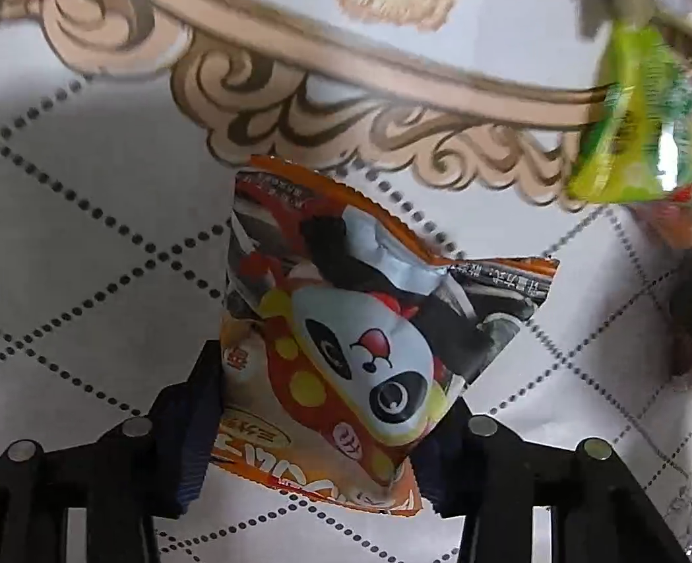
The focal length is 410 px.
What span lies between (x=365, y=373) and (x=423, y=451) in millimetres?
24

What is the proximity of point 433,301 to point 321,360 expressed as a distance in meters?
0.03

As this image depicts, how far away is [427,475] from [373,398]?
22mm

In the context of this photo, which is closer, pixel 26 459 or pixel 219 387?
pixel 26 459

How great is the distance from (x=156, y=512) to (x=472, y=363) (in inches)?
2.68

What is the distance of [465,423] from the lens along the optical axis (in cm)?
8.3

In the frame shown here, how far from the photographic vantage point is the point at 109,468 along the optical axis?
0.06 m

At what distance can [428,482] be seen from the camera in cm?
8.0

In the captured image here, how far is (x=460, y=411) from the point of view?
0.286ft

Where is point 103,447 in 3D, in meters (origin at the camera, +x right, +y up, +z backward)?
(-0.047, -0.035, -0.066)

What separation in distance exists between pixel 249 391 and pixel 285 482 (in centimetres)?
2.8

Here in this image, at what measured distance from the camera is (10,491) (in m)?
0.05

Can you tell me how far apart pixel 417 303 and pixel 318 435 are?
4.3 centimetres

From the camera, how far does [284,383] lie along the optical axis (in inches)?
3.61

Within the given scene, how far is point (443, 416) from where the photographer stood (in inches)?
3.18

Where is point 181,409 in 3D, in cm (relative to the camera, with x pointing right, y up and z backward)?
(-3.6, -3.0, -8.3)

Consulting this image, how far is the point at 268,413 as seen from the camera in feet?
0.31

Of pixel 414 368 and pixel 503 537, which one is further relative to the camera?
pixel 414 368

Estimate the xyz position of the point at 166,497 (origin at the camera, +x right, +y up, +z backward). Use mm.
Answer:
(-32, -42, -63)

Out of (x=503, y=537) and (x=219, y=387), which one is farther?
(x=219, y=387)

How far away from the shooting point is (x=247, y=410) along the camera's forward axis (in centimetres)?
9.8
